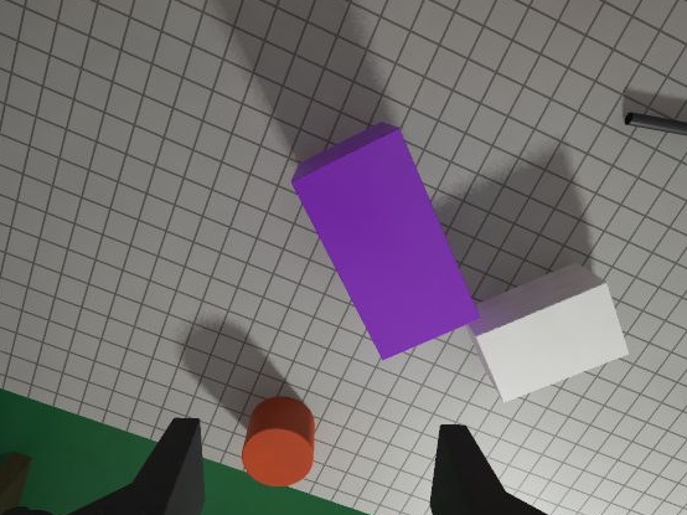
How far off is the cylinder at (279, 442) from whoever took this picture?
Roughly 25.5 cm
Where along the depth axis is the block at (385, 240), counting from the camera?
Roughly 19.2 cm
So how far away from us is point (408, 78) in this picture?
Roughly 23.0 cm
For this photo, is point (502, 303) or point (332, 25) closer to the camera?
Point (332, 25)
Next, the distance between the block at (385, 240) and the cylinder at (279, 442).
Roughly 13.4 cm
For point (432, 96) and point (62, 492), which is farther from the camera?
Point (62, 492)
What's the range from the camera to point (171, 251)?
Roughly 25.1 cm
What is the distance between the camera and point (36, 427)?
Roughly 122.2 cm
